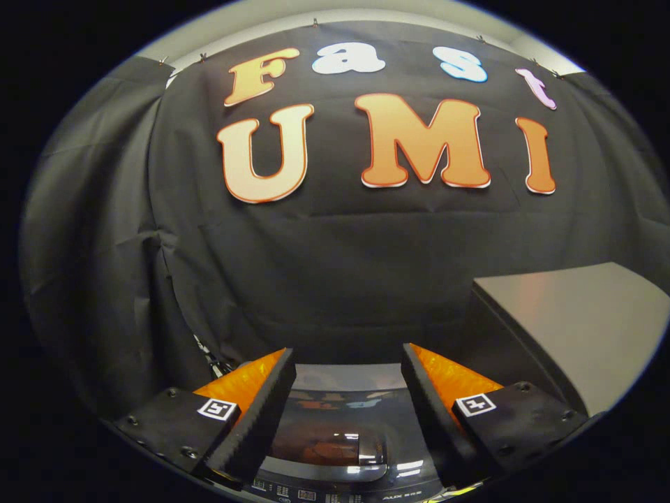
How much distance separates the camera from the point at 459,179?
57.4 centimeters
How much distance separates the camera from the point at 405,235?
65.5 centimeters
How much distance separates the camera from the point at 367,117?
55.7 centimeters
